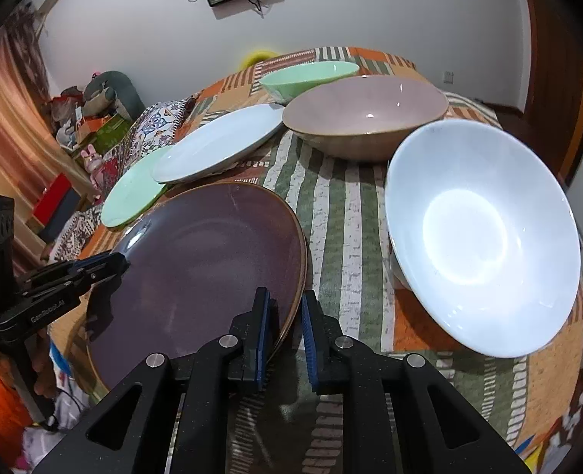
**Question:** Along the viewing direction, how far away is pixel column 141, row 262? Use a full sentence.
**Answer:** From the lens, pixel column 141, row 262 is about 181 mm away.

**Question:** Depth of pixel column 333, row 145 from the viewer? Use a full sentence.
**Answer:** The distance from the camera to pixel column 333, row 145 comes out to 166 mm.

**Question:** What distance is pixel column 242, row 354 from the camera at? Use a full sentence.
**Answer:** The distance between the lens and pixel column 242, row 354 is 73 mm.

